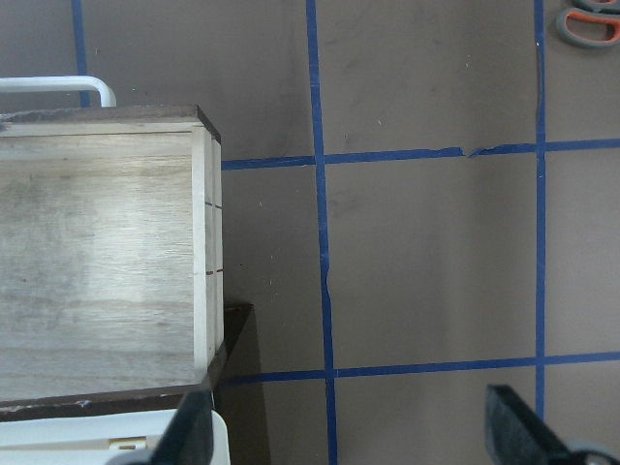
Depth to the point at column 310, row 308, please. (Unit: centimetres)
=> From the viewpoint of this photo, the point at column 310, row 308 is 50.1 cm away.
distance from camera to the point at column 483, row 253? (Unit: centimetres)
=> Along the camera's viewing axis, the point at column 483, row 253 is 49.6 cm out.
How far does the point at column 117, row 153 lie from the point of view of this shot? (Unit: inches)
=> From where the picture was taken, the point at column 117, row 153 is about 14.4 in away.
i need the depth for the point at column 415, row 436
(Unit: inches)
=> The depth of the point at column 415, row 436 is 20.4 in.
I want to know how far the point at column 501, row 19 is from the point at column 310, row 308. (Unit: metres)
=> Between the point at column 501, row 19 and the point at column 310, row 308, the distance is 0.368 m.
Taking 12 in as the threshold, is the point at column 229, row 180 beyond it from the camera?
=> Yep
